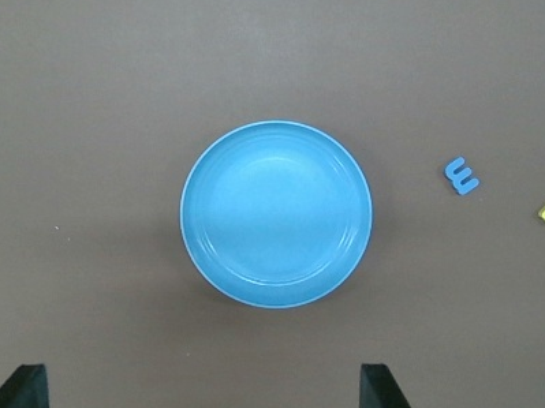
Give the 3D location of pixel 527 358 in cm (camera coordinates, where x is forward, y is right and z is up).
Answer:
(61.1, 28.2, -17.0)

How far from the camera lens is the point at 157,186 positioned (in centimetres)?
56.5

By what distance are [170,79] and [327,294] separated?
0.29 meters

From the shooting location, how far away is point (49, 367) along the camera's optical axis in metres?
0.59

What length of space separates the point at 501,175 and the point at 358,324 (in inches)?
8.74

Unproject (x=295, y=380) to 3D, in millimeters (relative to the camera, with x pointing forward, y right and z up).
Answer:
(605, 25, -197)

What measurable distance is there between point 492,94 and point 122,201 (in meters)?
0.41

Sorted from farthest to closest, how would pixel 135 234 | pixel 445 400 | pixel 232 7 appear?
1. pixel 445 400
2. pixel 135 234
3. pixel 232 7

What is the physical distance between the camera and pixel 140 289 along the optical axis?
583mm

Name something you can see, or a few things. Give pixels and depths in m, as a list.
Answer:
- blue plate (275,214): 0.566 m

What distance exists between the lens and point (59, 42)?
536 millimetres

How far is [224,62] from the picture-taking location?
0.55m

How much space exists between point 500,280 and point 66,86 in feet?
1.68

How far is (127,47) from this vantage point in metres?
0.54

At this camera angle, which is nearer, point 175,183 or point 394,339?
point 175,183

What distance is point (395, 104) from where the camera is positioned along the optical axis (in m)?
0.56

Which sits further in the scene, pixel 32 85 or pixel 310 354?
pixel 310 354

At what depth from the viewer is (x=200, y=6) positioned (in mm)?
536
